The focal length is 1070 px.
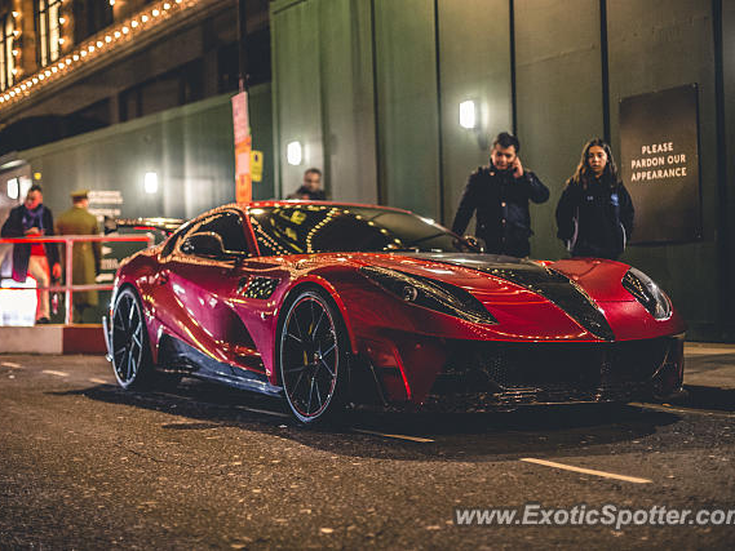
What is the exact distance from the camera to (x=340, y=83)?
15996 mm

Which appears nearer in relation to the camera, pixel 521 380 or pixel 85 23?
pixel 521 380

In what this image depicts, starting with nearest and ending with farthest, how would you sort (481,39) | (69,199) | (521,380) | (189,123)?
(521,380) < (481,39) < (189,123) < (69,199)

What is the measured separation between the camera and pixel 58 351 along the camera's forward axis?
12980 mm

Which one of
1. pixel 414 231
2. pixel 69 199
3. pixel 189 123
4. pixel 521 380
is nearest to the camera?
pixel 521 380

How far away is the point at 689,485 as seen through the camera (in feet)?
14.1

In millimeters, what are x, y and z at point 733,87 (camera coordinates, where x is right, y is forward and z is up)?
(3455, 10127, 1783)

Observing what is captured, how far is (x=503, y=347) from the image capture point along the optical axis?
526cm

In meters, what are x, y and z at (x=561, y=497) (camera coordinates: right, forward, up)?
(0.75, 4.15, -0.86)

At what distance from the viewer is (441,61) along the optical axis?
13.9 meters

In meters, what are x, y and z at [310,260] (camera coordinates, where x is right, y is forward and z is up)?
(-0.33, 6.25, 0.09)

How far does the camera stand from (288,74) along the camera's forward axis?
17437 millimetres

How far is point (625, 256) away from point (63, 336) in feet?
22.0

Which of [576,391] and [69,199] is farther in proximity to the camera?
[69,199]

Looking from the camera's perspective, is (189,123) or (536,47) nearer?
(536,47)

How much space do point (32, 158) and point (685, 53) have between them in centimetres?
2050

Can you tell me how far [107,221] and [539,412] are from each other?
18.1 feet

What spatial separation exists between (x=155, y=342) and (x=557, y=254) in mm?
5859

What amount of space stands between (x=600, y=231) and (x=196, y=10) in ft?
51.0

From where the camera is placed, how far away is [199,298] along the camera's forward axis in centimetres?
711

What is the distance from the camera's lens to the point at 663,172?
10.8m

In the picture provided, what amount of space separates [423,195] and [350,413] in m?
8.88

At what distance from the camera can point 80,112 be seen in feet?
105
